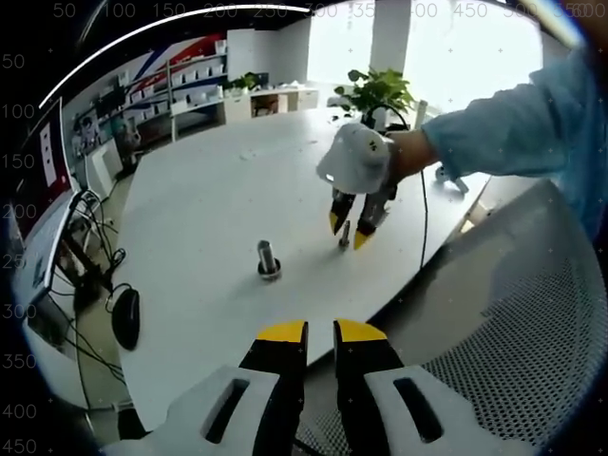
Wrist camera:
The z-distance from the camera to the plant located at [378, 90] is 0.78 m.
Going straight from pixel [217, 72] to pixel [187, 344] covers 5.37 m.
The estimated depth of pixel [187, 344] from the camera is 0.21 m.
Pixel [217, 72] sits 3.19 m from the camera.
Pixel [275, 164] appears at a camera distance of 0.57 m.
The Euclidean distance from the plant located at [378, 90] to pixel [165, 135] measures 4.95 m.
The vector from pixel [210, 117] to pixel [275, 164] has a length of 4.75 m.
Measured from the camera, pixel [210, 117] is 3.76 m away.
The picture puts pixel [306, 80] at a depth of 3.49 m.
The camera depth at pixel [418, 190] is 0.51 m.
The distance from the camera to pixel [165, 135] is 3.36 m.
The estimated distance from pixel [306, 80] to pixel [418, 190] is 4.38 m.
